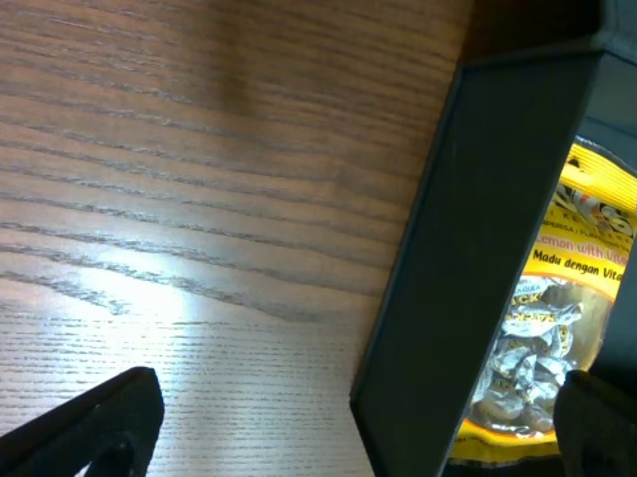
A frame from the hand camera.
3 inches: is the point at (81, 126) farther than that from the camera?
Yes
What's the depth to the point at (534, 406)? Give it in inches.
7.7
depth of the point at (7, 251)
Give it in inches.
7.1
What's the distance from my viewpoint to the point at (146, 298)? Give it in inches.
7.8
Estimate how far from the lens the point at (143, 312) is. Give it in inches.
7.8
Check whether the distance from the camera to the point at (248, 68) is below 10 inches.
Yes
